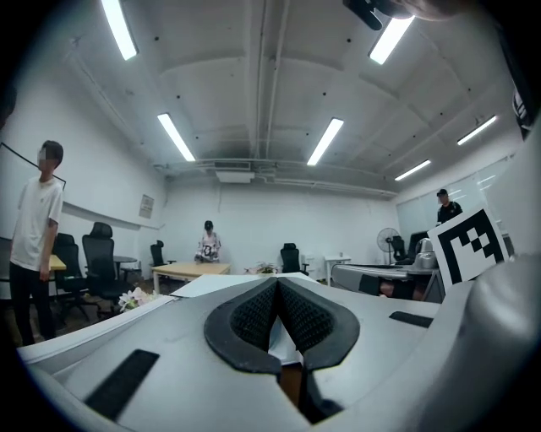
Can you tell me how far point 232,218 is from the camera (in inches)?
140.68

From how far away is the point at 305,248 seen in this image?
11.872 ft

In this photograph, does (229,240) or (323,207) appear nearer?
(229,240)

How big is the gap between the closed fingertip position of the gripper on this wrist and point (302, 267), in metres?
3.701

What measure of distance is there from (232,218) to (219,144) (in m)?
2.047

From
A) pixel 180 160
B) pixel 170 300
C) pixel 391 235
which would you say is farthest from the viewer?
pixel 391 235

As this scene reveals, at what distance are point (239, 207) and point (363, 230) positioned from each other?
13.940ft

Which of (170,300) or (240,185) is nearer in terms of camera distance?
(170,300)

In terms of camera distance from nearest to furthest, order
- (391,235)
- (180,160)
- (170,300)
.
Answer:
1. (170,300)
2. (180,160)
3. (391,235)

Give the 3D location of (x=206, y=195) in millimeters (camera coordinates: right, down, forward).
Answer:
(-2059, -614, 3626)

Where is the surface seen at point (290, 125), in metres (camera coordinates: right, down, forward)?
(0.385, -2.118, 2.619)

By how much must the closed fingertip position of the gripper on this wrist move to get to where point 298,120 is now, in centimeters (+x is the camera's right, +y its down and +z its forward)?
(55.5, -221.2, 236.2)

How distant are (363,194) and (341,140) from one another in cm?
241.7

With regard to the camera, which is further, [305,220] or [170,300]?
[305,220]

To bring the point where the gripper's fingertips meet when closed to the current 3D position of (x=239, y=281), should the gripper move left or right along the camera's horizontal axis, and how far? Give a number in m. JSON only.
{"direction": "left", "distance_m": 0.143}

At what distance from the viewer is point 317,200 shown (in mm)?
4030

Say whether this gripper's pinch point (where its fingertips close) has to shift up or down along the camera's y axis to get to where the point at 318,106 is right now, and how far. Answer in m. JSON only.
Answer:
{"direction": "up", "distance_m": 2.328}

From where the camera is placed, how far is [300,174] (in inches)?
158.21

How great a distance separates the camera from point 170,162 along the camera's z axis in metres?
2.682

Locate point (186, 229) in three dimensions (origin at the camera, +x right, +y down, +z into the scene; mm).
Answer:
(-2562, 431, 3304)

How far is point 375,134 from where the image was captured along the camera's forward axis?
102.15 inches

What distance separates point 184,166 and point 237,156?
1.564 meters

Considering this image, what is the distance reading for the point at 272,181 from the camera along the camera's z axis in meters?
3.650

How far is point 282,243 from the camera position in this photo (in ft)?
11.751

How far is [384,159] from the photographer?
11.462ft

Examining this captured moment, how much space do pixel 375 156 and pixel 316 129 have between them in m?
2.510

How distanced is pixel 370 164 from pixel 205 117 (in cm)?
532.8
